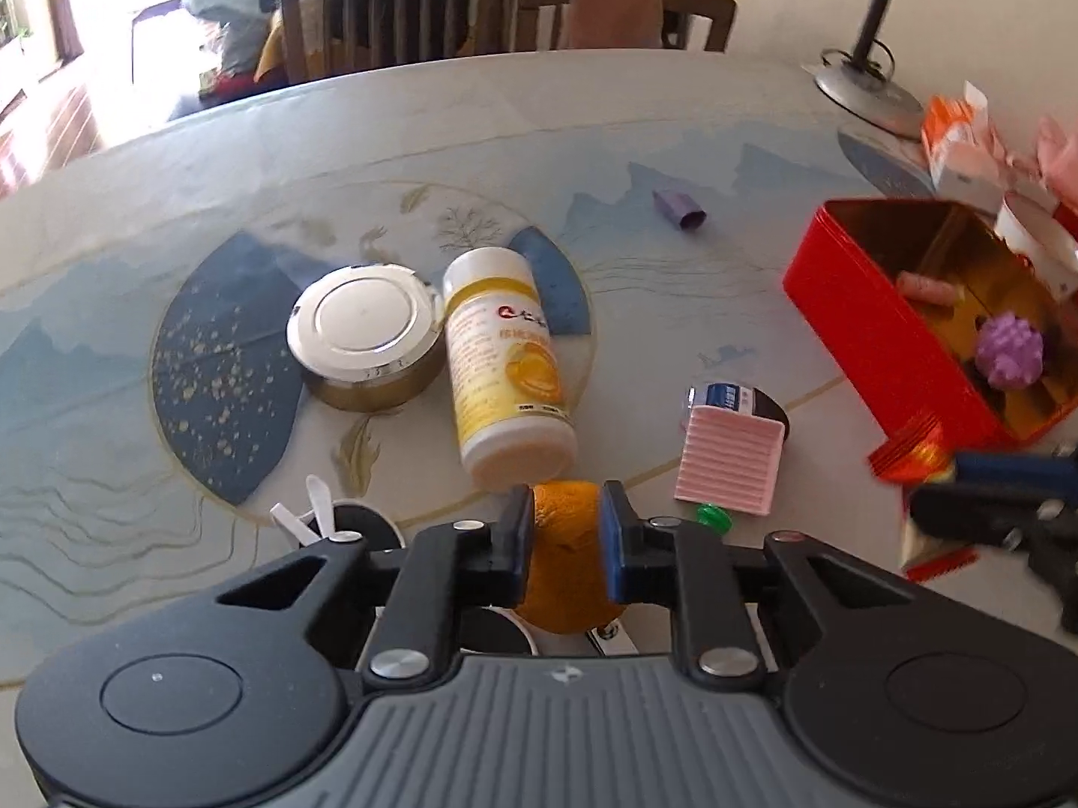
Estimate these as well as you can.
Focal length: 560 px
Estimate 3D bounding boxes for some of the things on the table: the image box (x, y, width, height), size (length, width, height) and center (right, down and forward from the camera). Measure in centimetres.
- white yellow bottle: [442, 247, 134, 245], [10.3, 4.1, 4.3], [-1.7, -1.3, 23.7] cm

